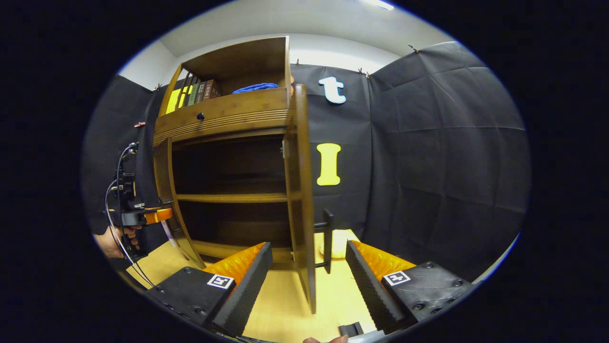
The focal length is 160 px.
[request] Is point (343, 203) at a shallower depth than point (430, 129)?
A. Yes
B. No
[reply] B
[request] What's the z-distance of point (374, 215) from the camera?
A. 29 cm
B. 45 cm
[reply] B
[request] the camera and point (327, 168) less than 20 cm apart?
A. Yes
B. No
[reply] B
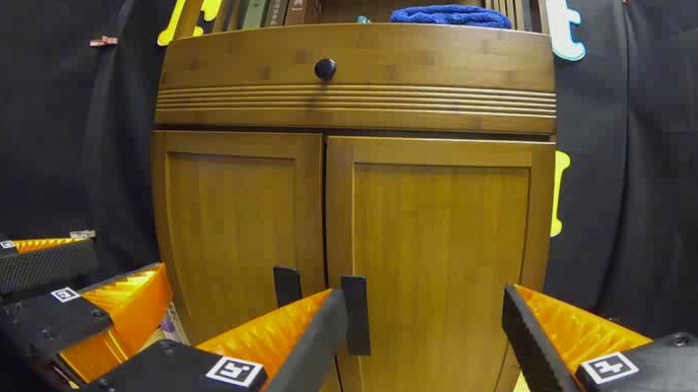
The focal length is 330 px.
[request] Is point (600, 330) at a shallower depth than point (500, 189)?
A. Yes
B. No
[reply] A
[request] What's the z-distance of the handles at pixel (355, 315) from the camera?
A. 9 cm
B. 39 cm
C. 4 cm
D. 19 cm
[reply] B
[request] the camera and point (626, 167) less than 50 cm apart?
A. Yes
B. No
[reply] B
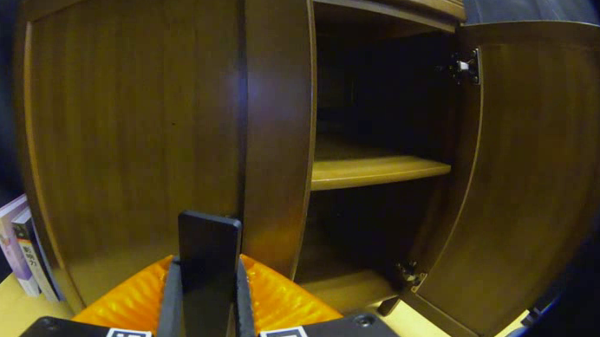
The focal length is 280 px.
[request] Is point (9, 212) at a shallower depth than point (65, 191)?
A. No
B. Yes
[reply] A
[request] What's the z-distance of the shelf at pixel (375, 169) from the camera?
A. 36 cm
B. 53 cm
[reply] A
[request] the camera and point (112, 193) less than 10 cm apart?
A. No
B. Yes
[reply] A
